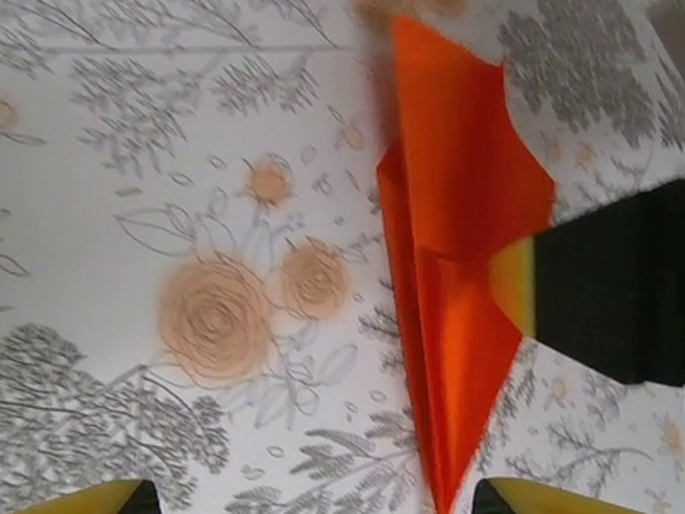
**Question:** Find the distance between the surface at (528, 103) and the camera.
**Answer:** 0.350 m.

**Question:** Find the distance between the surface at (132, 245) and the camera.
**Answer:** 0.202 m.

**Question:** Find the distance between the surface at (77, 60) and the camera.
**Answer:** 0.205 m.

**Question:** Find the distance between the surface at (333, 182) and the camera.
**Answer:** 0.257 m.

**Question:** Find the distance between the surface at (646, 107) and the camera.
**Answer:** 0.429 m.

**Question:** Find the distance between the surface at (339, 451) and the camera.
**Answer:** 0.230 m.

